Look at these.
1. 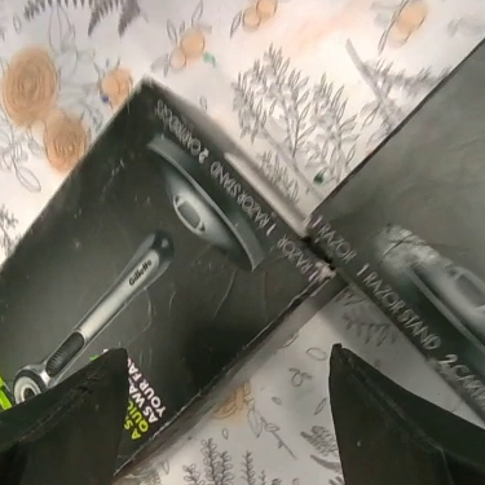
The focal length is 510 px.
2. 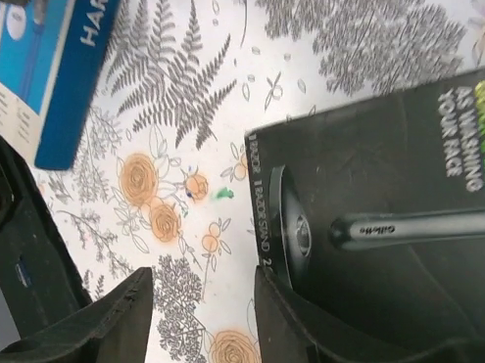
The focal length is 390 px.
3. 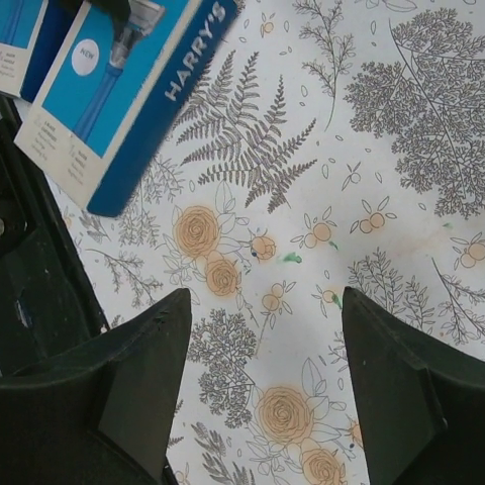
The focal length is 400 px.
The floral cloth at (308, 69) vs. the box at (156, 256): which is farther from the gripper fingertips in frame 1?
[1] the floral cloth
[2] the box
[1]
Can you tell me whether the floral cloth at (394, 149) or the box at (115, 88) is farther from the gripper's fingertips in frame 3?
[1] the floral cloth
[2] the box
[2]
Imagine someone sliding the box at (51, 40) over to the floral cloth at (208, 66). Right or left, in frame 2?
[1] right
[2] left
[1]
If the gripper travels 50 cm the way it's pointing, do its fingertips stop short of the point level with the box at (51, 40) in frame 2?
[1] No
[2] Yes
[1]
